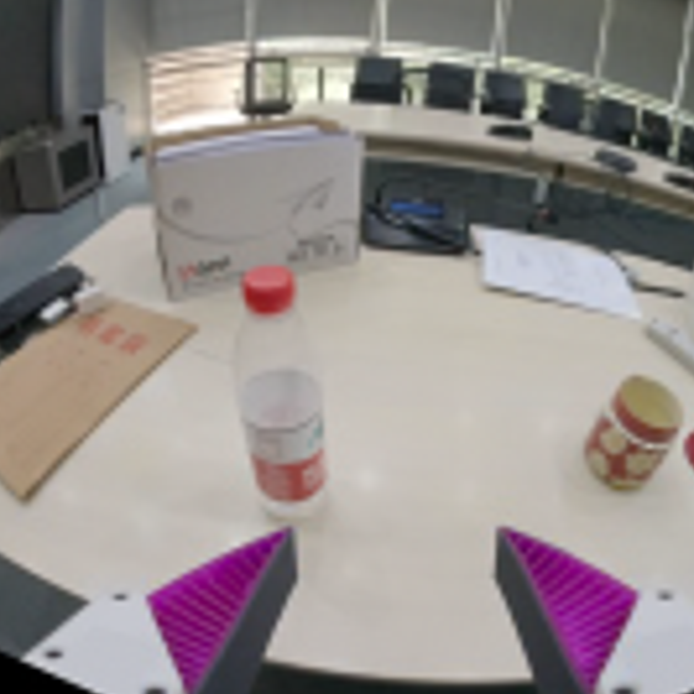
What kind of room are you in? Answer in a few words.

A meeting room

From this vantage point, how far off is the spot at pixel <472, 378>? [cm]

53.5 centimeters

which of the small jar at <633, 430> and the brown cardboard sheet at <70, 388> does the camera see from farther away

the brown cardboard sheet

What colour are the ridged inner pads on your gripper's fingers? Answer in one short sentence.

The ridged pads are bright purple.

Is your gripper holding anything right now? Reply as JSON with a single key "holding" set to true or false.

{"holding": false}

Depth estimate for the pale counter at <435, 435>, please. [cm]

46.5 centimeters

